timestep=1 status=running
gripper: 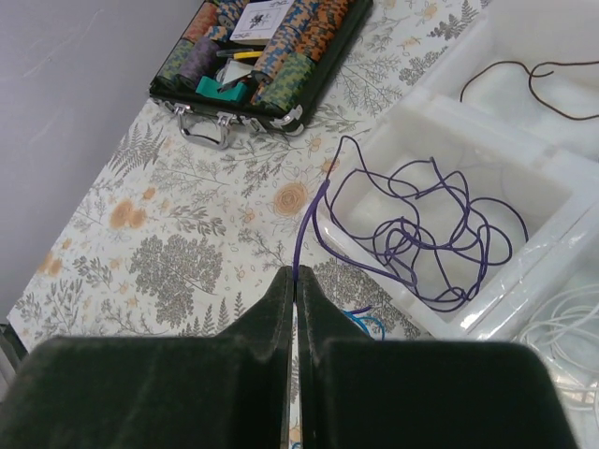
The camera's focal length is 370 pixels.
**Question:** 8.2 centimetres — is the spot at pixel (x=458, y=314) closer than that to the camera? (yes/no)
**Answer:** no

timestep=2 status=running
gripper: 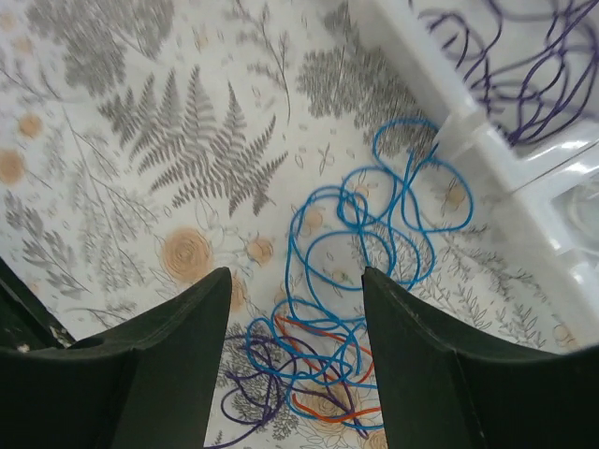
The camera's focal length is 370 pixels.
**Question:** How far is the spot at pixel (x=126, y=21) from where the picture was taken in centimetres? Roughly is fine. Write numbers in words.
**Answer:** twenty-eight centimetres

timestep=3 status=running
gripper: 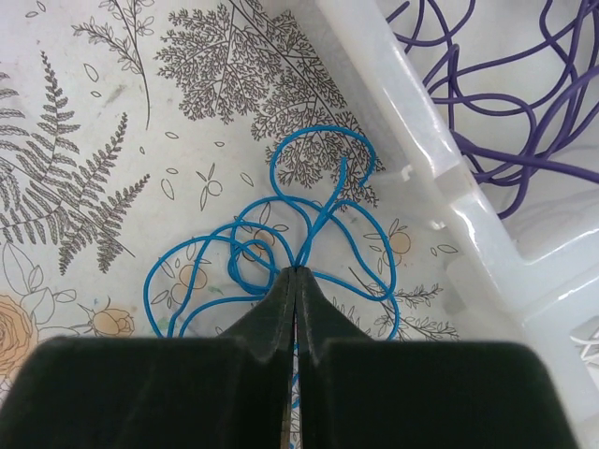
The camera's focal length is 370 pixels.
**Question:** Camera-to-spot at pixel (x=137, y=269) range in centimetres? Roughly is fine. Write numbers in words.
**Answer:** seventeen centimetres

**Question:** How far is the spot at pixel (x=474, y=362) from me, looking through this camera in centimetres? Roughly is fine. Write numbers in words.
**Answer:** three centimetres

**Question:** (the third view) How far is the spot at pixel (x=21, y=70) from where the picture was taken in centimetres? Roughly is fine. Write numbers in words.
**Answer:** sixteen centimetres

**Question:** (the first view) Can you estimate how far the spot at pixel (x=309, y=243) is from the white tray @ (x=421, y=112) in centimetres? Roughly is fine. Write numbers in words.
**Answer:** sixteen centimetres

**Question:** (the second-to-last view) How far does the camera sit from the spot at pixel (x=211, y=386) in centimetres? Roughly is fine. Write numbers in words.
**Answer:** twelve centimetres

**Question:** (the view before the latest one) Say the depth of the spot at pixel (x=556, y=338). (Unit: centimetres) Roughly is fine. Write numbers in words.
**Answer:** twenty-two centimetres

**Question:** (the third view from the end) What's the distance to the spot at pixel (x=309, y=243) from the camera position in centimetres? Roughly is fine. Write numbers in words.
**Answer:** thirty-six centimetres

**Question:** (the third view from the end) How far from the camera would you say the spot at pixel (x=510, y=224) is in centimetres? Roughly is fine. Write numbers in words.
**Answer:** twenty-seven centimetres

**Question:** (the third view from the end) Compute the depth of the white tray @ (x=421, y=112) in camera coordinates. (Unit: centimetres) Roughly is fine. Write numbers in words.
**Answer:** twenty-six centimetres

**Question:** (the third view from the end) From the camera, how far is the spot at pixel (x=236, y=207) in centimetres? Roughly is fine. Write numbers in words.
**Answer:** forty-two centimetres

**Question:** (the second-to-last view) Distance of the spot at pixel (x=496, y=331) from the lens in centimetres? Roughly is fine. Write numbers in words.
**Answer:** twenty-three centimetres

